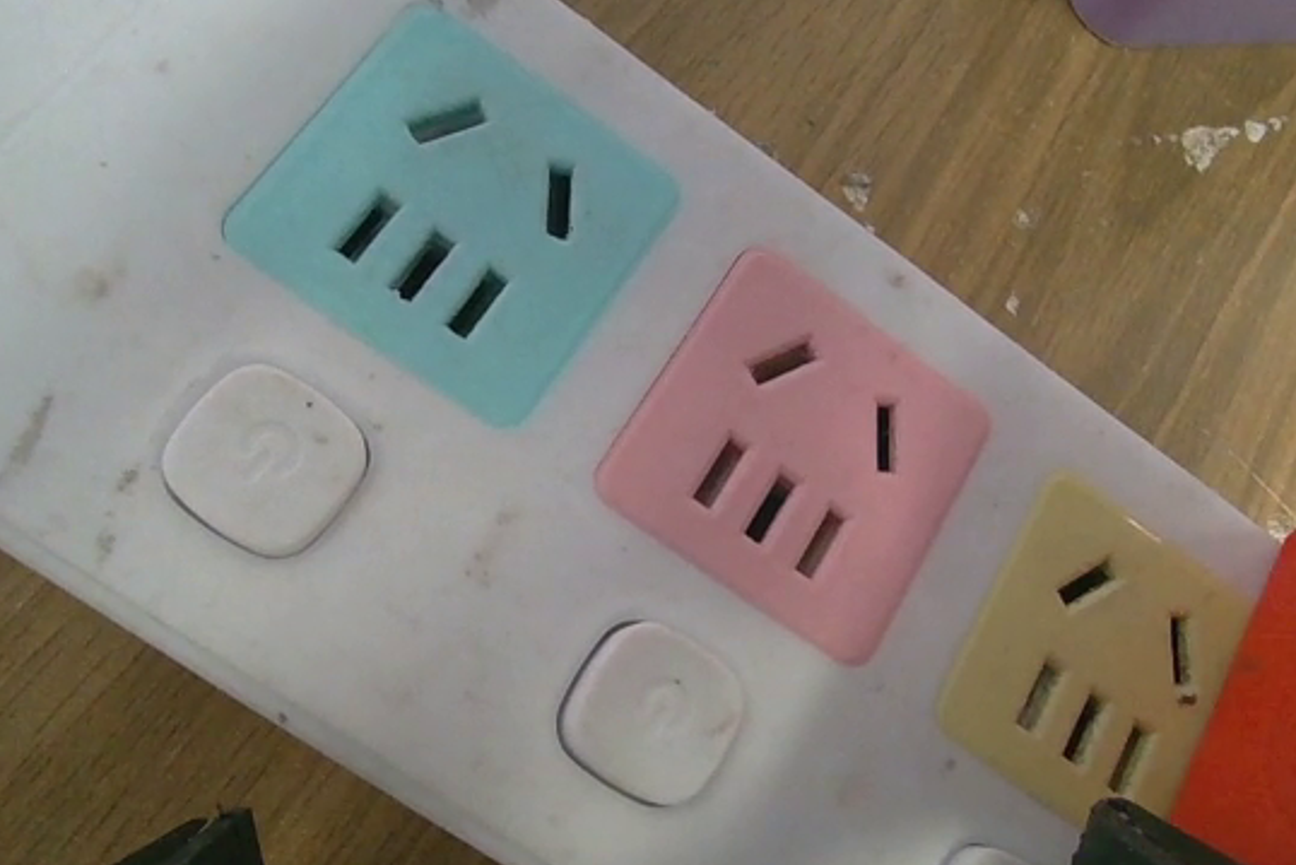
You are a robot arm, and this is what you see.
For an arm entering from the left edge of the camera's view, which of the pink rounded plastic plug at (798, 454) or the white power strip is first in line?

The white power strip.

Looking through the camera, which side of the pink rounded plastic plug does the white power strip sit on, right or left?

Left.

